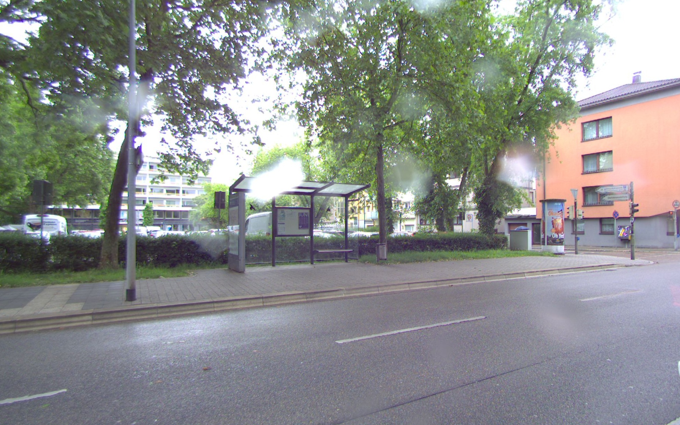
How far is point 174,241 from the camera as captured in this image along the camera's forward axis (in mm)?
12771

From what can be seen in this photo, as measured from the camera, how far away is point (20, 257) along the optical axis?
1080 cm

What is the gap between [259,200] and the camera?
5867cm

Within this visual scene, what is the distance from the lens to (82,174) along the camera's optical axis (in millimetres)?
50473

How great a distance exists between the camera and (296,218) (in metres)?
13.4

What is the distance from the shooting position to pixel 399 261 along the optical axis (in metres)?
13.5

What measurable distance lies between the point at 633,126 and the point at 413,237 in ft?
78.1

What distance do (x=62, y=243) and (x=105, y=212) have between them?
1.85 m

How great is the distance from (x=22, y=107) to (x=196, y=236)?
1671cm

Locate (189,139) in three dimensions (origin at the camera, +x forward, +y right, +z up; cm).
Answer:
(1605, -657, 305)

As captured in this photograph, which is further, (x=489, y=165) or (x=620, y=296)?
(x=489, y=165)

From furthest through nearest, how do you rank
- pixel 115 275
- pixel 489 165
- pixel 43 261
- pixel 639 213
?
pixel 639 213 > pixel 489 165 > pixel 43 261 > pixel 115 275

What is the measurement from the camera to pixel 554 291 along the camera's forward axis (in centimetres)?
839

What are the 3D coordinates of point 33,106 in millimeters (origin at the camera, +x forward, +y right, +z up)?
(20127, -16694, 5574)

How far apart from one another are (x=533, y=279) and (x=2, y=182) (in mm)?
26051

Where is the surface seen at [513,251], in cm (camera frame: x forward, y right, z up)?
(1760, 844, -183)

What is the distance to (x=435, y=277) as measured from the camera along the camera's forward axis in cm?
1017

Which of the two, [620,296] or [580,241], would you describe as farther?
[580,241]

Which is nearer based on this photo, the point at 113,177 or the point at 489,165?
the point at 113,177

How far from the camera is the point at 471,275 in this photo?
431 inches

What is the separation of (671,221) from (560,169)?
955cm

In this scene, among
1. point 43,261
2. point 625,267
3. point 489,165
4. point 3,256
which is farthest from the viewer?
point 489,165

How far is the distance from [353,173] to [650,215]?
25644 millimetres
